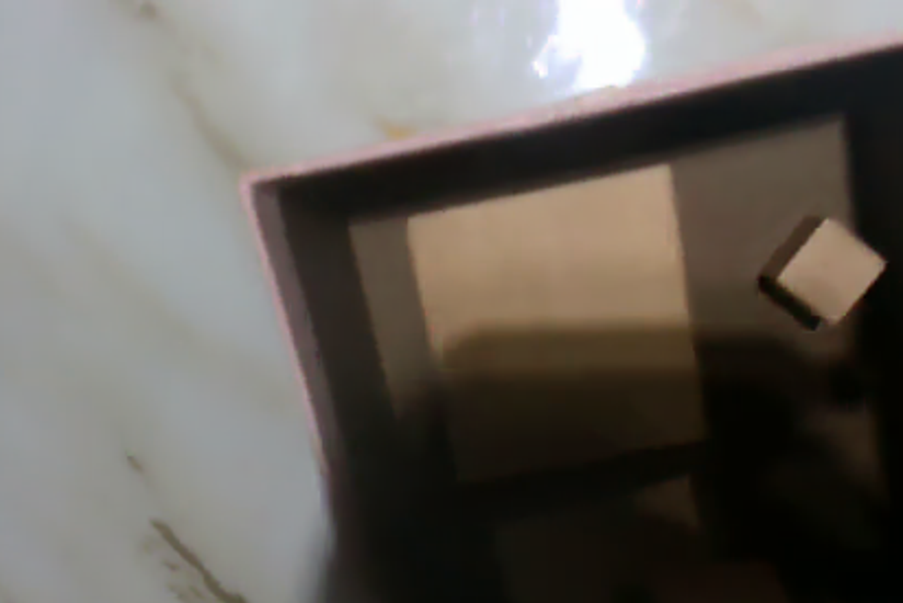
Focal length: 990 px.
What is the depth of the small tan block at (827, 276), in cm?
25.3
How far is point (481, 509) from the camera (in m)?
0.24
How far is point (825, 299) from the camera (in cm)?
25.4
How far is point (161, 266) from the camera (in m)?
0.28
